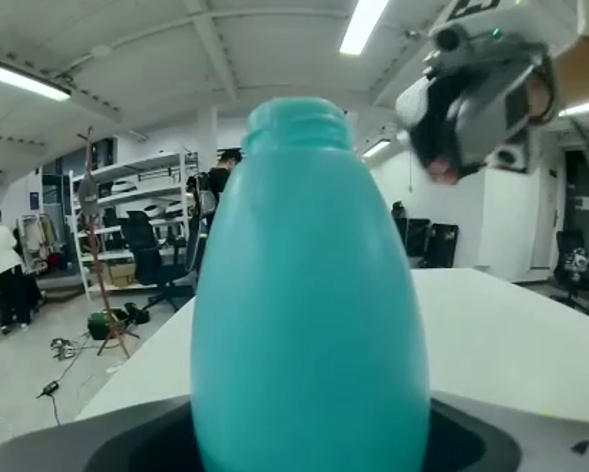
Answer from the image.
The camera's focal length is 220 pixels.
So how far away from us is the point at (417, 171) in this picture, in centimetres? It's 423.8 cm away.
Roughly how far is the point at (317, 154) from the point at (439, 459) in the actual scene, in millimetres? Estimated: 224 mm.
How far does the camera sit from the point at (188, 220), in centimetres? Estimated at 296.7 cm.
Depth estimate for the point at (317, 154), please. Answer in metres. 0.133 m or so.
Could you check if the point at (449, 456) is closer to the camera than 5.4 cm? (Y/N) N
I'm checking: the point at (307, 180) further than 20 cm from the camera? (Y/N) N
